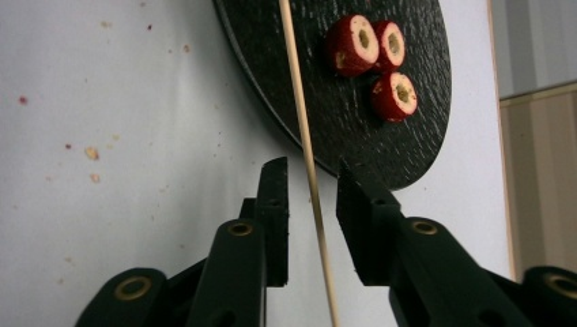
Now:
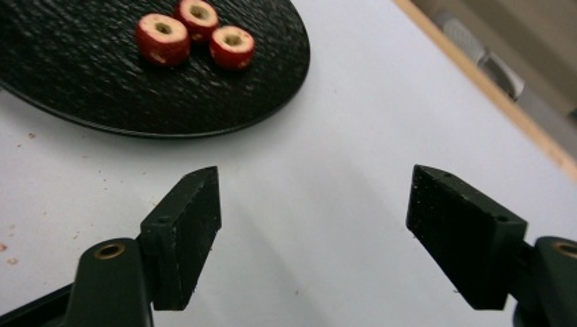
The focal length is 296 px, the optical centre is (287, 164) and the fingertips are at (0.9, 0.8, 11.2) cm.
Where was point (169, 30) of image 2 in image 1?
[366, 43]
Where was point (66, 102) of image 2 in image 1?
[250, 50]
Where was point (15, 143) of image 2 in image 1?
[168, 46]
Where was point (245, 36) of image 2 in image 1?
[412, 97]
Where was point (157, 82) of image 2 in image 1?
[319, 81]
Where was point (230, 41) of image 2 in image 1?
[399, 92]
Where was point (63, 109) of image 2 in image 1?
[246, 56]
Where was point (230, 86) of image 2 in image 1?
[369, 132]
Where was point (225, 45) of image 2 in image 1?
[395, 94]
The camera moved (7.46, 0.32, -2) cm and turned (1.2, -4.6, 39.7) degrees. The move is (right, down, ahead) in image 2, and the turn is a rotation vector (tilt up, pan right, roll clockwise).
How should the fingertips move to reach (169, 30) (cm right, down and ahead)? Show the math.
In image 1: (366, 43)
Lens distortion: small
Without the rotation = (366, 43) rotated by (-1.2, 4.6, -39.7) degrees = (294, 18)
Disparity in x = 294 - 169 = 125 px
Pixels from centre = 294 - 287 = 7 px
Depth = (focal length * move right - pixels from centre * move ahead) / disparity = (296 * 7.46 - 7 * (-2)) / 125 = (2208.16 - (-14)) / 125 = 2222.16 / 125 = 17.8 cm
Right of the camera = (x - centre x) * depth / focal length = (169 - 287) * 17.8 / 296 = -7.1 cm
Down from the camera = (y - centre y) * depth / focal length = (30 - 164) * 17.8 / 296 = -8.1 cm
From the fingertips = (right, down, depth) - fingertips = (-7.1, -8.1, 17.8) - (0.9, 0.8, 11.2) = (-8.0, -8.9, 6.6) cm
Between the fingers? no
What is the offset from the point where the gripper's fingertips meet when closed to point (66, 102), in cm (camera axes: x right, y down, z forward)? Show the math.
In image 1: (250, 50)
Lens distortion: small
Without the rotation = (250, 50) rotated by (-1.2, 4.6, -39.7) degrees = (212, 99)
Disparity in x = 212 - 66 = 146 px
Pixels from centre = 212 - 287 = -75 px
Depth = (focal length * move right - pixels from centre * move ahead) / disparity = (296 * 7.46 - (-75) * (-2)) / 146 = (2208.16 - 150) / 146 = 2058.16 / 146 = 14.1 cm
Right of the camera ≈ -10.7 cm
Down from the camera ≈ -2.9 cm
From the fingertips = (right, down, depth) - fingertips = (-10.7, -2.9, 14.1) - (0.9, 0.8, 11.2) = (-11.6, -3.7, 2.9) cm
Between the fingers? no
